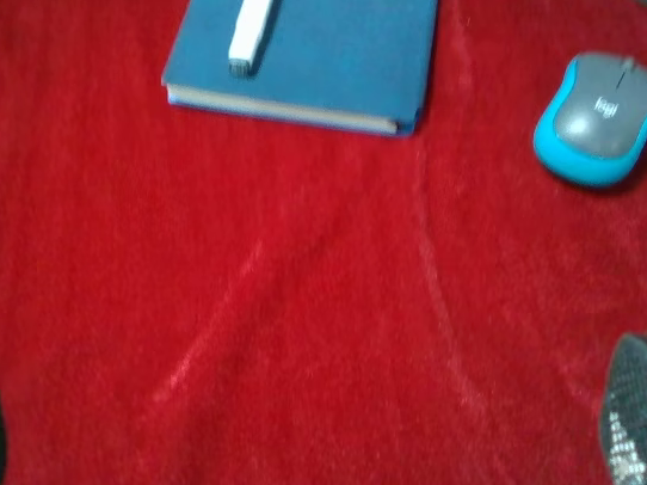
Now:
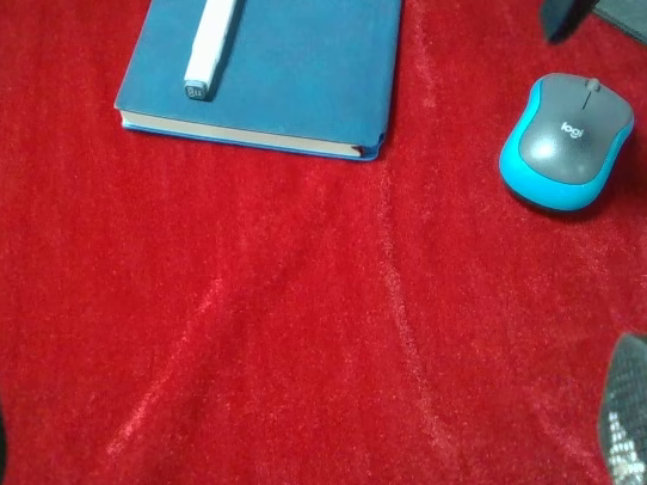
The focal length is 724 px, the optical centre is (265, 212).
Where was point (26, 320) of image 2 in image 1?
[78, 279]
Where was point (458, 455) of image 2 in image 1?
[487, 413]
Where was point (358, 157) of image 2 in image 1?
[395, 131]
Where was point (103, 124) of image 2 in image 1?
[150, 99]
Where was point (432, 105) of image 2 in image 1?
[469, 82]
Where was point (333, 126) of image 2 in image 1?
[371, 101]
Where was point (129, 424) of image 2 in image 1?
[174, 375]
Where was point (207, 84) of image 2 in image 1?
[249, 62]
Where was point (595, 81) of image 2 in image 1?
[630, 60]
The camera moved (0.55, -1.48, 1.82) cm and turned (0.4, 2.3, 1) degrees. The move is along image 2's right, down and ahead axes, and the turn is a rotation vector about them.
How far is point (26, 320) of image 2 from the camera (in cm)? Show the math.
In image 1: (78, 279)
Lens distortion: small
Corrected for the turn = (78, 279) rotated by (-0.4, -2.3, -1) degrees = (48, 288)
Disparity in y = 288 − 320 = -32 px
Pixels from centre = 288 − 212 = 76 px
Depth = (focal length × move down − pixels from centre × move ahead) ÷ disparity = (724 × (-1.48) − 76 × 1.82) ÷ (-32) = (-1071.52 − 138.32) ÷ (-32) = -1209.84 ÷ (-32) = 37.8 cm
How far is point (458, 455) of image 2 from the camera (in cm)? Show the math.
In image 1: (487, 413)
Lens distortion: small
Corrected for the turn = (487, 413) rotated by (-0.4, -2.3, -1) degrees = (459, 412)
Disparity in y = 412 − 455 = -43 px
Pixels from centre = 412 − 212 = 200 px
Depth = (focal length × move down − pixels from centre × move ahead) ÷ disparity = (724 × (-1.48) − 200 × 1.82) ÷ (-43) = (-1071.52 − 364) ÷ (-43) = -1435.52 ÷ (-43) = 33.4 cm
